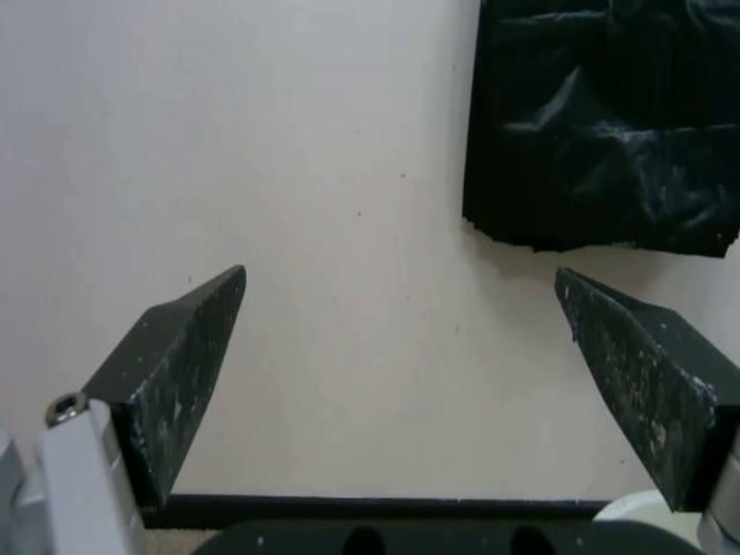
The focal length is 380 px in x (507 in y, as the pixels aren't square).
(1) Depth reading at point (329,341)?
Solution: 0.555 meters
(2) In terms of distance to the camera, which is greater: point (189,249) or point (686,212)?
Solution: Point (189,249)
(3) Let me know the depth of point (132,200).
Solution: 0.514 meters
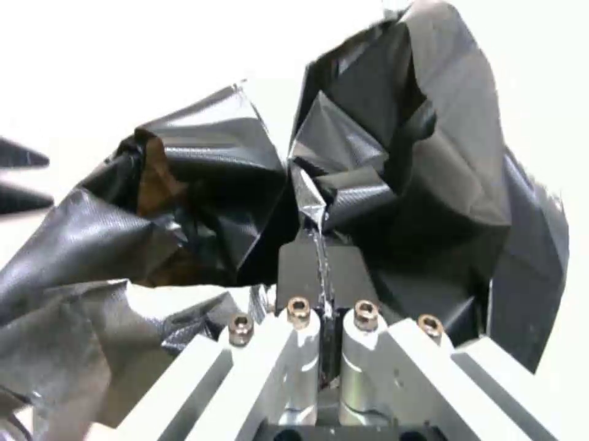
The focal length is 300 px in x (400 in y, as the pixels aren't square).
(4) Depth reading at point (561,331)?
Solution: 0.228 meters
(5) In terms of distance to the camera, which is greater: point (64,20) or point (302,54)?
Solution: Point (64,20)
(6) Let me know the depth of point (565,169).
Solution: 0.214 meters
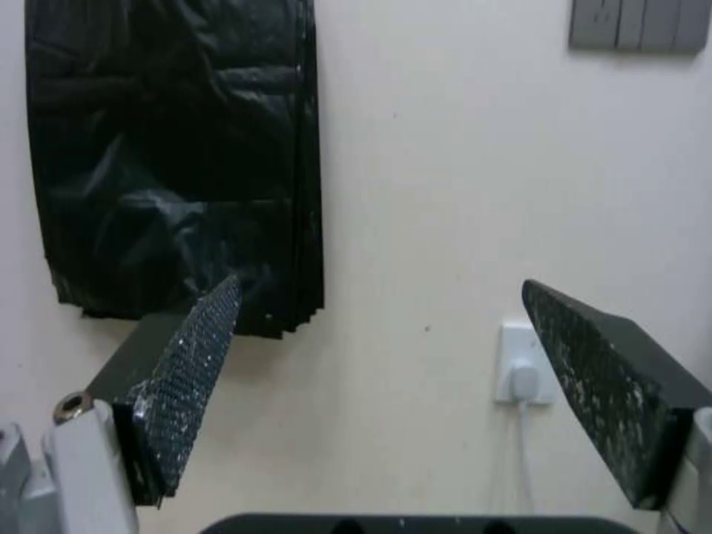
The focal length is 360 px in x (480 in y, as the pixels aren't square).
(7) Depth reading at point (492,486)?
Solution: 0.508 meters
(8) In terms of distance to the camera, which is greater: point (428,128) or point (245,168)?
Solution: Point (428,128)
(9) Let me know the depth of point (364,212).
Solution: 0.437 meters
